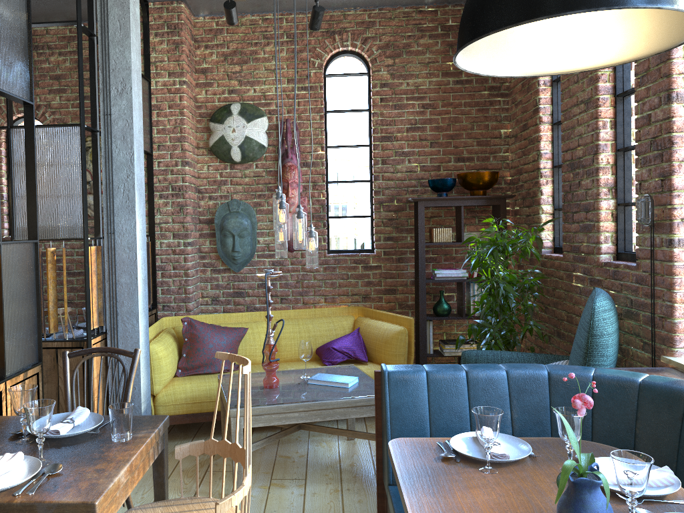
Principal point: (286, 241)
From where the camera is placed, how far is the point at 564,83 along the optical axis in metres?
3.81

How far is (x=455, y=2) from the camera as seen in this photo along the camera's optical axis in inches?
196

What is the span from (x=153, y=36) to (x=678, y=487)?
4.49 meters

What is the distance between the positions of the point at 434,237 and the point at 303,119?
1.51 meters

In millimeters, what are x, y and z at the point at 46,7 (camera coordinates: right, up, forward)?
(-1975, 1926, 4839)

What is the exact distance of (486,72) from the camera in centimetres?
162

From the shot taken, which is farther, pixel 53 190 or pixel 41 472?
pixel 53 190

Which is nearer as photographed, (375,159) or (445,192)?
(445,192)

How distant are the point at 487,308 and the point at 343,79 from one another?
243 centimetres

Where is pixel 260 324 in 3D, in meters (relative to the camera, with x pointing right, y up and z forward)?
(-0.21, -0.68, 4.80)

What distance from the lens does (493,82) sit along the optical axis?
16.3ft

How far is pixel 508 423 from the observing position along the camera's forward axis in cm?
248

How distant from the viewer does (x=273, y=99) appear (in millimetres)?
5104

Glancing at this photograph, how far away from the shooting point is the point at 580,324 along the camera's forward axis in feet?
9.67

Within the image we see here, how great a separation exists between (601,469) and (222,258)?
3.69m

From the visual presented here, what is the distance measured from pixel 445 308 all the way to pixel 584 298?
4.21 ft

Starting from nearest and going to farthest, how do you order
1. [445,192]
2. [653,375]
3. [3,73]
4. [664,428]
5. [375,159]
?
[664,428]
[653,375]
[3,73]
[445,192]
[375,159]

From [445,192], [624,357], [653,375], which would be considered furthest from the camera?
[445,192]

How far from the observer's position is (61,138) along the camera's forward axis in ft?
11.3

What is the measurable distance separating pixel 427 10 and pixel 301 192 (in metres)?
1.88

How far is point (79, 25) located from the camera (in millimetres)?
3401

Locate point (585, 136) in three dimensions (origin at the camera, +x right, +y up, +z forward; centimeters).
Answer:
(179, 63, 353)
